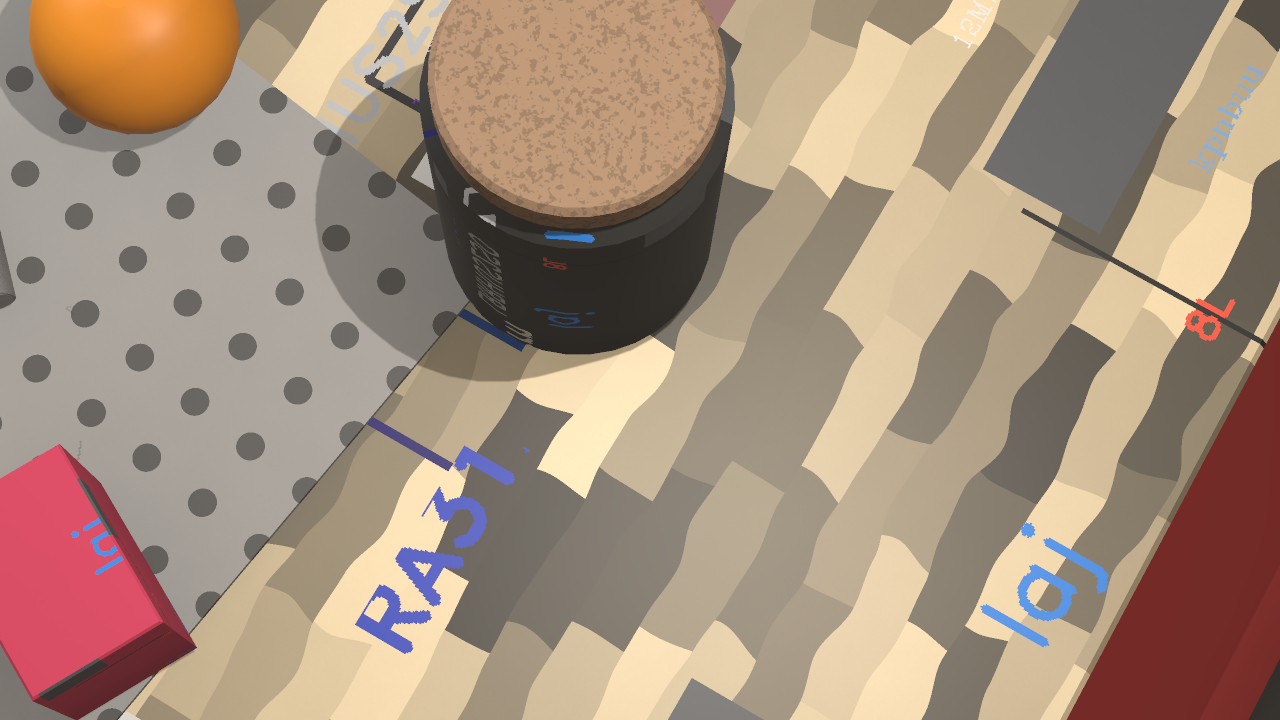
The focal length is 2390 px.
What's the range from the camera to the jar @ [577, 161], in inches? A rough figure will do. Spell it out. twenty-five inches
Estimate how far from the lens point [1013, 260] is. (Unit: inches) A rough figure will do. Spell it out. thirty-two inches
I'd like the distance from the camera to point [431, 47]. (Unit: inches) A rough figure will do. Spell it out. twenty-six inches
